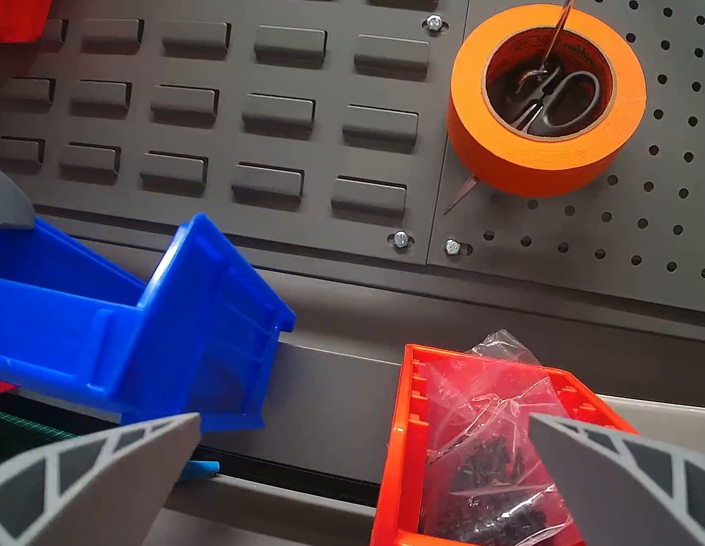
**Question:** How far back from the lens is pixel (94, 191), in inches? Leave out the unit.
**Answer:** 14.5

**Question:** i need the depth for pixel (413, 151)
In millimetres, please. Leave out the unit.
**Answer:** 334

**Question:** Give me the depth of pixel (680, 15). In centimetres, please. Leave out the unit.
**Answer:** 30.4

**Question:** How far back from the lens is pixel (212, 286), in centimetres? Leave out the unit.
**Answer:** 20.2

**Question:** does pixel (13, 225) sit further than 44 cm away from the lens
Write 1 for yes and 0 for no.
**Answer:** 0

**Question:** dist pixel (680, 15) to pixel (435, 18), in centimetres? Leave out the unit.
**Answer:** 17.4

